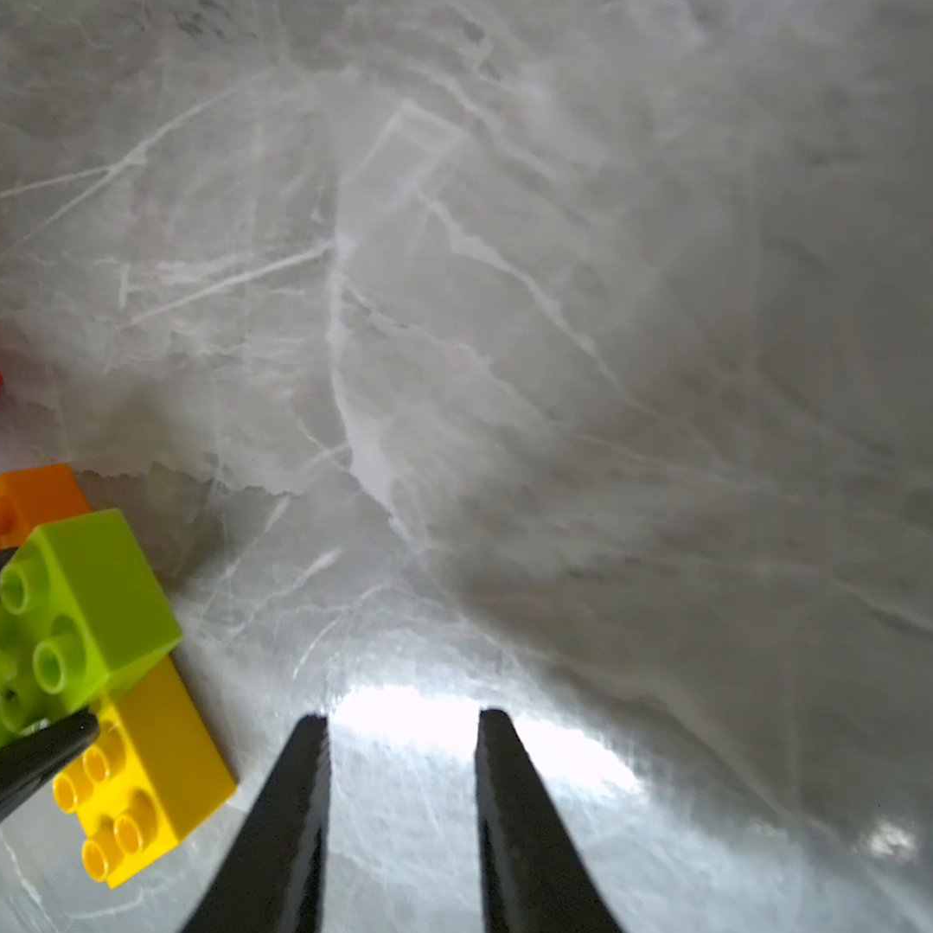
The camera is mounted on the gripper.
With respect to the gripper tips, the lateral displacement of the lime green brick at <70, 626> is 2.4 inches to the left.
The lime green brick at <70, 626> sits 4.4 inches from the camera.
